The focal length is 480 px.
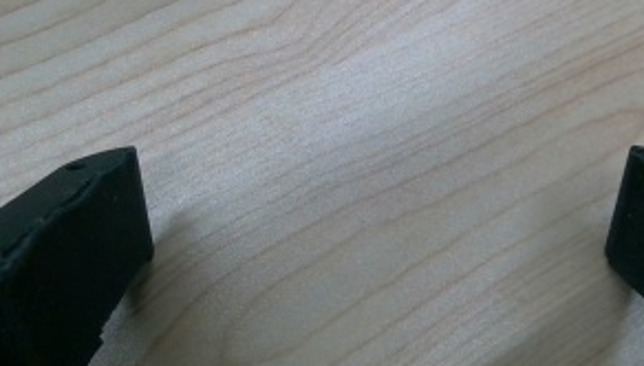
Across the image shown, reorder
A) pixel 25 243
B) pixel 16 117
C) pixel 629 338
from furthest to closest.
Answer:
1. pixel 16 117
2. pixel 629 338
3. pixel 25 243

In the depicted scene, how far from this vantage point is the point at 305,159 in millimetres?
105

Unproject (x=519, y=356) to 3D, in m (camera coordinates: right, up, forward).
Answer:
(0.037, -0.033, 0.088)

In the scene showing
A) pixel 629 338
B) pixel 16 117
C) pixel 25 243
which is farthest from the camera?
pixel 16 117

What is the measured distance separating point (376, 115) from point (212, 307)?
54mm

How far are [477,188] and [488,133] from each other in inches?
0.55

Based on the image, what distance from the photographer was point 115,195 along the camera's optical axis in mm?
78

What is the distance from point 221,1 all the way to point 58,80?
43 mm

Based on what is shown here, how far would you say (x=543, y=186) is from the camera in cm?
10.1

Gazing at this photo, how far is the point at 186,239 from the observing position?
100 mm

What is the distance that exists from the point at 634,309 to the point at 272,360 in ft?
0.233

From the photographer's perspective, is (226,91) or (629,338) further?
(226,91)

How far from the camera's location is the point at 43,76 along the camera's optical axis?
11.5 cm

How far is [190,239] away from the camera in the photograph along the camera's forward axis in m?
0.100

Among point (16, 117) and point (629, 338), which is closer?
point (629, 338)

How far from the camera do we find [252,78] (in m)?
0.114

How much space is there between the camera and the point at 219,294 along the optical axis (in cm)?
9.5

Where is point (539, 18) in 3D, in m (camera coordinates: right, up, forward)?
(0.055, 0.042, 0.118)

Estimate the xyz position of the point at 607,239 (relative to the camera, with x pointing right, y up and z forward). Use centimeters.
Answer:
(5.8, -1.1, 9.4)

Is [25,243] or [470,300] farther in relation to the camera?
[470,300]

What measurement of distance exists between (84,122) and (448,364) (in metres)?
0.093

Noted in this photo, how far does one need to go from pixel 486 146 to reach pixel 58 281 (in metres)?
0.084

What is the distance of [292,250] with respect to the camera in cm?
9.8
